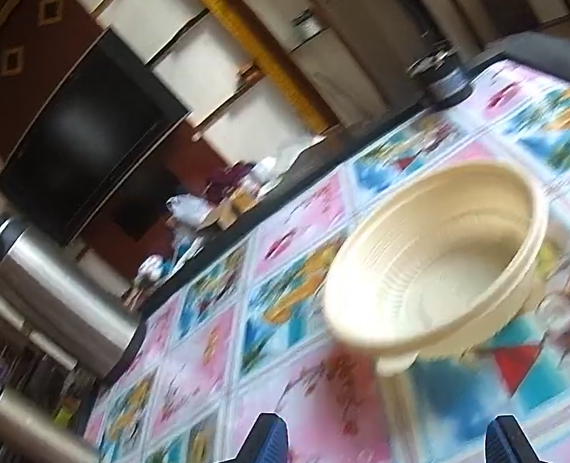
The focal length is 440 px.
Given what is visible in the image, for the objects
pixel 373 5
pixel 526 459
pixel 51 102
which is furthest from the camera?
pixel 51 102

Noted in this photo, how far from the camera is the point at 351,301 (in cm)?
27.0

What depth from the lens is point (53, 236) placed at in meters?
2.556

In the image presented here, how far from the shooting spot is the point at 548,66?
1.246 ft

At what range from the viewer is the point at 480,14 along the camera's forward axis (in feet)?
4.481

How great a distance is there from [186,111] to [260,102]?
0.401m

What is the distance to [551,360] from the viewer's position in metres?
0.174

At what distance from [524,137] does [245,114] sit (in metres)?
2.188

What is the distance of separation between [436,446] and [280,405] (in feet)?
0.437

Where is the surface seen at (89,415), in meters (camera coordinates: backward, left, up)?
(-0.610, 0.328, -0.271)

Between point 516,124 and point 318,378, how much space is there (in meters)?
0.276

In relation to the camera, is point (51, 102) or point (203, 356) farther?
point (51, 102)

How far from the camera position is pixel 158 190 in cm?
255.1

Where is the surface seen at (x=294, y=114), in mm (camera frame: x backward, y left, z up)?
(-2378, -36, 646)

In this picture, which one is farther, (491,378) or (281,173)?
(281,173)

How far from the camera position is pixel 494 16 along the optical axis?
1281 mm

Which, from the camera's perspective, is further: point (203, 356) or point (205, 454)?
point (203, 356)

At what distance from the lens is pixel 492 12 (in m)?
1.285

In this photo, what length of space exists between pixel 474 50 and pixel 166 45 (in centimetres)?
153.4

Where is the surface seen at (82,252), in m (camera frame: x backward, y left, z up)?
(-2.747, 1.376, -0.087)

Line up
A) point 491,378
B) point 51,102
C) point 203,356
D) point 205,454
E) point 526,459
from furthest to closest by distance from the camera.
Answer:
point 51,102 > point 203,356 > point 205,454 > point 491,378 > point 526,459

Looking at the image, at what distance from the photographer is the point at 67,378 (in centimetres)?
191.3

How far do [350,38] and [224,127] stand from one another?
33.04 inches
